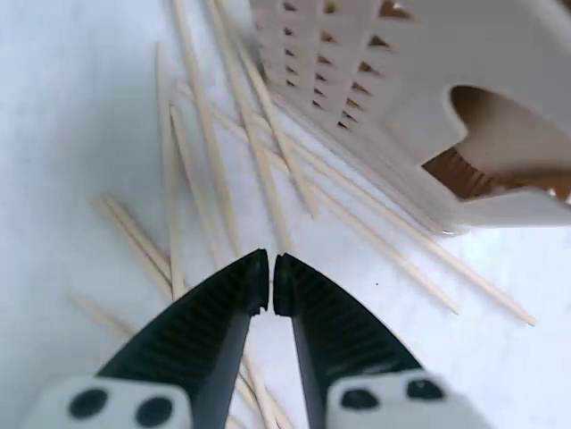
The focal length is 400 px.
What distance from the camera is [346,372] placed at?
8.6cm

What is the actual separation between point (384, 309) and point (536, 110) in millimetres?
150

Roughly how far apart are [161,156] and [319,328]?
158 mm

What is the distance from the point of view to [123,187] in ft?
0.73

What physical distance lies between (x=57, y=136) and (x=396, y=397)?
0.23 metres

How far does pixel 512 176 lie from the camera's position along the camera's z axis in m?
0.13

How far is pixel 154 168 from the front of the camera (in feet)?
0.73

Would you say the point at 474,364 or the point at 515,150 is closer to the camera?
the point at 515,150

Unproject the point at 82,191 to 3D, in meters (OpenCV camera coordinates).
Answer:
(-0.117, -0.013, 0.221)

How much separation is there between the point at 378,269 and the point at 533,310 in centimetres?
8.7

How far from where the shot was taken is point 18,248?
218 millimetres

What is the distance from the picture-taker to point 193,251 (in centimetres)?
22.0

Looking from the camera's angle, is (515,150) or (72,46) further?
(72,46)

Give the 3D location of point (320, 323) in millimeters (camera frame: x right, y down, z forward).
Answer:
(7, 28, 105)

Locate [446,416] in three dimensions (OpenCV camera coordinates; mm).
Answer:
(27, 35, 71)

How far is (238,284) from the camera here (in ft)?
0.40

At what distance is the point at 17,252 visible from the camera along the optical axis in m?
0.22

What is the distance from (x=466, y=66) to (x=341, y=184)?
5.28 inches

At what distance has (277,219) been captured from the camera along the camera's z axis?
0.22 metres

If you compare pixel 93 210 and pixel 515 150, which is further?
pixel 93 210

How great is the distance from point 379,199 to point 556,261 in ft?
0.34
